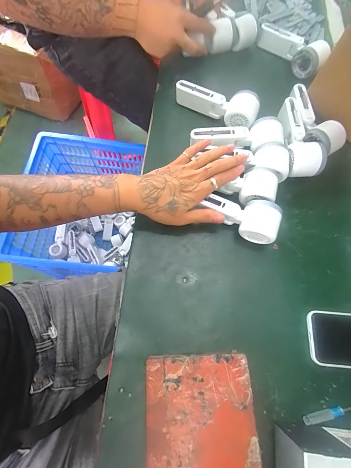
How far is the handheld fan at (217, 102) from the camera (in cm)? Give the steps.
Opposite edges: (175, 97), (258, 111)
Real size ≈ 16.2 cm
Apparent size = √((258 - 175)² + (111 - 97)²) = 84 px
Focal length ≈ 240 px
Distance = focal length · real size / apparent size = 240 · 16.2 / 84 = 46.3 cm
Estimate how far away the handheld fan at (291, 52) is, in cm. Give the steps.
Opposite edges: (257, 40), (325, 61)
Real size ≈ 15.9 cm
Apparent size = √((325 - 257)² + (61 - 40)²) = 71 px
Distance = focal length · real size / apparent size = 240 · 15.9 / 71 = 53.7 cm
